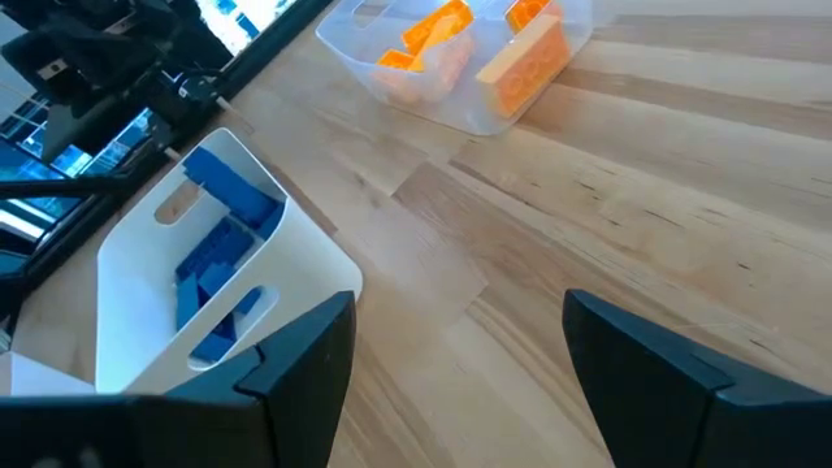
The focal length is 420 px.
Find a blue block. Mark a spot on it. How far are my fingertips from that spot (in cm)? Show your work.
Where the fingertips would meet: at (462, 307), depth ≈ 10.9 cm
Blue block: at (252, 206), depth ≈ 33.8 cm
Forward = object depth − fingertip depth = 33.8 − 10.9 = 22.9 cm
Right of the fingertips ≈ -14.6 cm
Down from the fingertips ≈ -4.2 cm
Total distance = √(forward² + right² + down²) = √(22.9² + (-14.6)² + (-4.2)²) = 27.5 cm
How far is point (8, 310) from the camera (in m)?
0.590
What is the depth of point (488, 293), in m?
0.227
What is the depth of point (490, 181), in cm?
27.4
